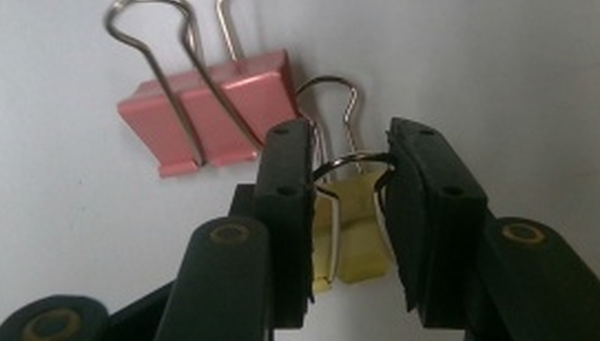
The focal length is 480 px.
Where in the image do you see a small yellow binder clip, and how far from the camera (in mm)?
(353, 249), 114 mm

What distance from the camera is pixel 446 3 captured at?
131 millimetres

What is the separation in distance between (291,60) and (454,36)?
0.153 ft

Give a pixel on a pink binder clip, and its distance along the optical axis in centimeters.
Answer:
(213,109), 11.8 centimeters

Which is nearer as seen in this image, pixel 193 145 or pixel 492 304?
pixel 492 304

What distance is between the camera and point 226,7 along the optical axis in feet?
0.437

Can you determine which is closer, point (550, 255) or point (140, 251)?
point (550, 255)

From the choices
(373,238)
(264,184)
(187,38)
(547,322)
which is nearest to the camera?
(547,322)

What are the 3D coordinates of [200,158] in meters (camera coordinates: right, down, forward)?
(-0.027, -0.003, 0.129)

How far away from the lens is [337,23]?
5.23 inches

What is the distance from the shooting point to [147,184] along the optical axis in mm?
143

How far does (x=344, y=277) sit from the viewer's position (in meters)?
0.118

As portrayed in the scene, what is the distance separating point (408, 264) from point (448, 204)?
0.016 m

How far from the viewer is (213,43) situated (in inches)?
5.32

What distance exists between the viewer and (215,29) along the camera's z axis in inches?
5.29

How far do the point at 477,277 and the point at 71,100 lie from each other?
119mm

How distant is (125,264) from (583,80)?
0.144 m

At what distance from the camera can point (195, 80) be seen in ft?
0.395

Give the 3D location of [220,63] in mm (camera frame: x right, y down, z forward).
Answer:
(-23, -31, 136)
